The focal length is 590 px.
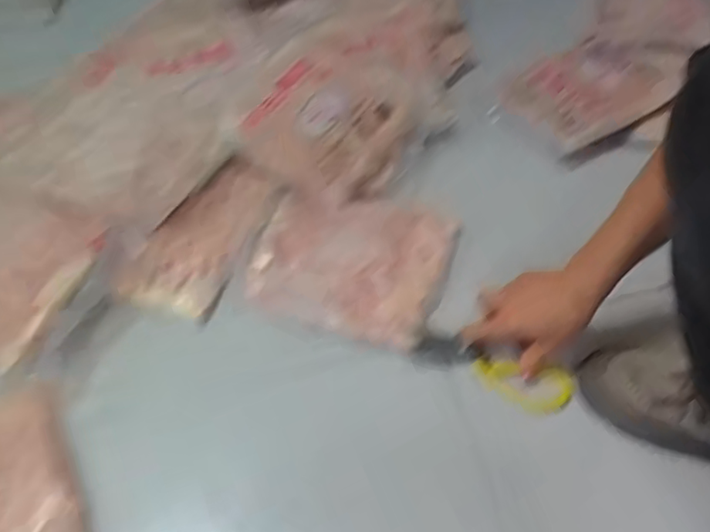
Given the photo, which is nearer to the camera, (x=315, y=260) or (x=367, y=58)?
(x=315, y=260)

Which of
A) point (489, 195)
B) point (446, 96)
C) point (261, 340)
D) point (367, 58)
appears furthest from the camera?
point (367, 58)

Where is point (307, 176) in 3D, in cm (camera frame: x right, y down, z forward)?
(-6.8, -13.0, 84.7)

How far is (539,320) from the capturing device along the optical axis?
600 mm

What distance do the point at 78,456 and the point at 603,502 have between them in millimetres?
556

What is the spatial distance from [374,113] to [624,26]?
0.574 meters

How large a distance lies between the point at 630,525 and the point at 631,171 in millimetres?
500

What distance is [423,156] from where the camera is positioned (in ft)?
2.929

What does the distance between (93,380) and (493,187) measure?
23.70 inches

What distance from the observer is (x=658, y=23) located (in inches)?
43.94

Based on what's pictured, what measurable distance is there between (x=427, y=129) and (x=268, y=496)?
585 mm

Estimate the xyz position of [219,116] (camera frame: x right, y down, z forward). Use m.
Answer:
(-0.204, -0.226, 0.884)

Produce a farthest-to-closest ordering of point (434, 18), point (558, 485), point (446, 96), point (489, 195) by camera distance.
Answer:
1. point (434, 18)
2. point (446, 96)
3. point (489, 195)
4. point (558, 485)

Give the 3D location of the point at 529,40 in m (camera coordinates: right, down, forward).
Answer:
(0.355, -0.458, 1.193)

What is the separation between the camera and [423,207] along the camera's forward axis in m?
0.839

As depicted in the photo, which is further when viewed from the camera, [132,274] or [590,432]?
[132,274]

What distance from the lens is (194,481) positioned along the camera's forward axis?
2.007ft

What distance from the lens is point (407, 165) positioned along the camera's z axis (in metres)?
0.873

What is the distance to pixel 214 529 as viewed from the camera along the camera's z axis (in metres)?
0.595

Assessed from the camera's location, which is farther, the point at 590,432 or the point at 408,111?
the point at 408,111

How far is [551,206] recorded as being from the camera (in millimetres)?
848

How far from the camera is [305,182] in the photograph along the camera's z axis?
2.785 feet

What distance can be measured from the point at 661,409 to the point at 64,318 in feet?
2.155
